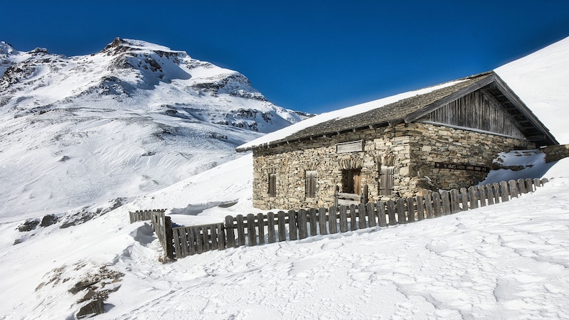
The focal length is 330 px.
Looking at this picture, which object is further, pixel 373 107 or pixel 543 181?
pixel 373 107

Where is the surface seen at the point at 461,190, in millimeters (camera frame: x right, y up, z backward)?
(4458, -777, -8328)

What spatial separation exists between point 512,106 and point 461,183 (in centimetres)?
455

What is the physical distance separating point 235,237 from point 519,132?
527 inches

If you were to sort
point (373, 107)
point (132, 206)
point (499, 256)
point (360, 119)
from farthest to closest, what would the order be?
point (132, 206) → point (373, 107) → point (360, 119) → point (499, 256)

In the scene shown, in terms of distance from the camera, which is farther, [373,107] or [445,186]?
[373,107]

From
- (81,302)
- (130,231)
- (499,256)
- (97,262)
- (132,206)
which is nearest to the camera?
(499,256)

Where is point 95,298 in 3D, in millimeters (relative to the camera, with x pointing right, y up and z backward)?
(-3580, -2622, -6285)

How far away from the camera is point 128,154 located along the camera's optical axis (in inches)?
1772

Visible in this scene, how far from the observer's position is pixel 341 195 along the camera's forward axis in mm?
13078

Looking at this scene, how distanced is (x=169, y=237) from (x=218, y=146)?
1847 inches

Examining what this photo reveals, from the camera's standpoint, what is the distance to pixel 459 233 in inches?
221

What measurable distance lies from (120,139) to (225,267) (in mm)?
48816

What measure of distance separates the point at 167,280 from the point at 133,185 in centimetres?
3325

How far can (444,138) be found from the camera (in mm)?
11617

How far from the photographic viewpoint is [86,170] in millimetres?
40250

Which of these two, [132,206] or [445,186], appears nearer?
[445,186]

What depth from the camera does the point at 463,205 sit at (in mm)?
8383

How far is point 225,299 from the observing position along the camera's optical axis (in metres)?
4.70

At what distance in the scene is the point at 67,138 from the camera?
48.6m

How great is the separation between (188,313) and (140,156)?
4386 cm

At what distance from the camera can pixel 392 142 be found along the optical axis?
1127cm

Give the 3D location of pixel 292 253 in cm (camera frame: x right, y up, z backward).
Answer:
(18, -207, -734)
